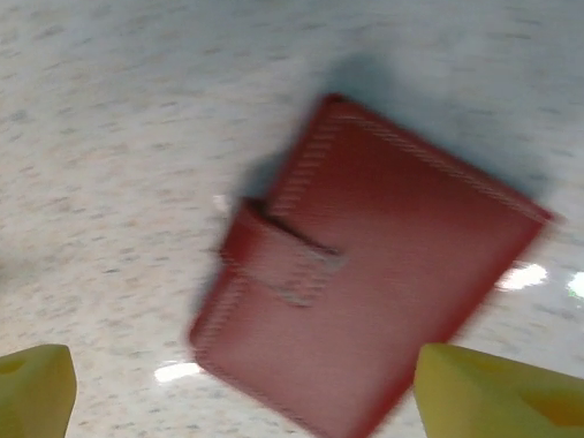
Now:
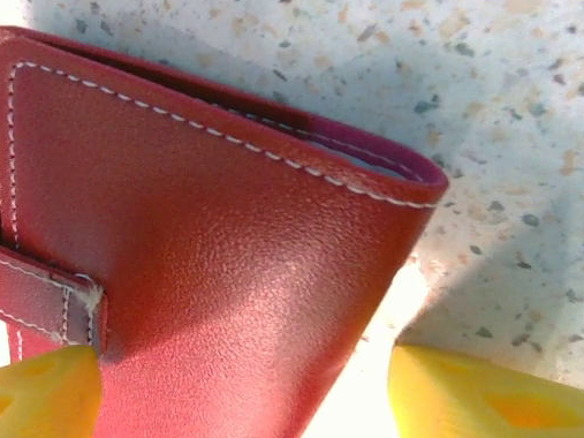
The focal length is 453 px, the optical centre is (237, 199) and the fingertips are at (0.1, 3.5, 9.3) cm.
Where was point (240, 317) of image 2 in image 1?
[433, 280]
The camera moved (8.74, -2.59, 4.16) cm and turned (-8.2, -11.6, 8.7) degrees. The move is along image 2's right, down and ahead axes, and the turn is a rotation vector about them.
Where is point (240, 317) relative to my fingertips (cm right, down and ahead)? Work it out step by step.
In image 1: (433, 280)
Lens distortion: small
Without the rotation = (433, 280) rotated by (8.2, 11.6, -8.7) degrees = (557, 179)
Shift in x = 557 - 240 = 317 px
Pixels from centre = 557 - 237 = 320 px
Depth = (focal length × move right - pixels from centre × move ahead) / shift = (453 × 8.74 - 320 × 4.16) / 317 = (3959.22 - 1331.2) / 317 = 2628.02 / 317 = 8.3 cm
Right of the camera = (x - centre x) × depth / focal length = (240 - 237) × 8.3 / 453 = 0.1 cm
Down from the camera = (y - centre y) × depth / focal length = (317 - 199) × 8.3 / 453 = 2.2 cm
From the fingertips = (right, down, depth) - fingertips = (0.1, 2.2, 8.3) - (0.1, 3.5, 9.3) = (0.0, -1.3, -1.0) cm
Between the fingers? maybe
